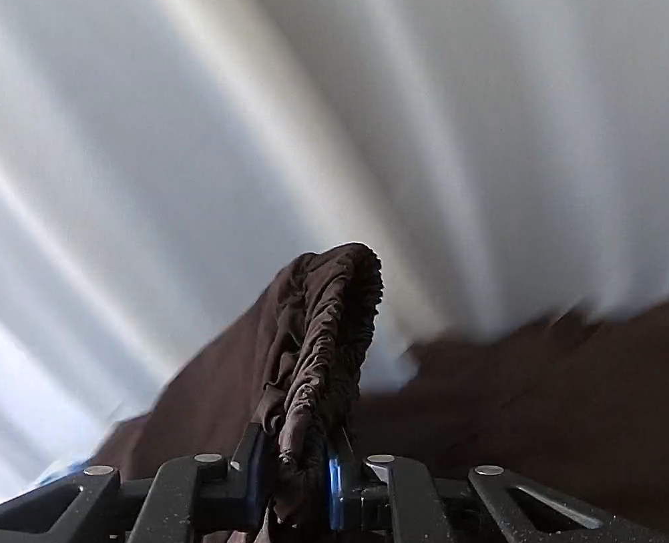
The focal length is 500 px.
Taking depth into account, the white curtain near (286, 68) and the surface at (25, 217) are 33 centimeters apart.
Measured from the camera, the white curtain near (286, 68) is 33 centimeters away.
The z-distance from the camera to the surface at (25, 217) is 45 centimeters.
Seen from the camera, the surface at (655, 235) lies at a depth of 40 centimeters.
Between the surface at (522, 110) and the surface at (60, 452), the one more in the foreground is the surface at (522, 110).
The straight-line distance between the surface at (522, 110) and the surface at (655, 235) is 18 centimeters.
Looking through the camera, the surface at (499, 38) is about 33 centimeters away.
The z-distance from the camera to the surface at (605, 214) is 39 centimeters.
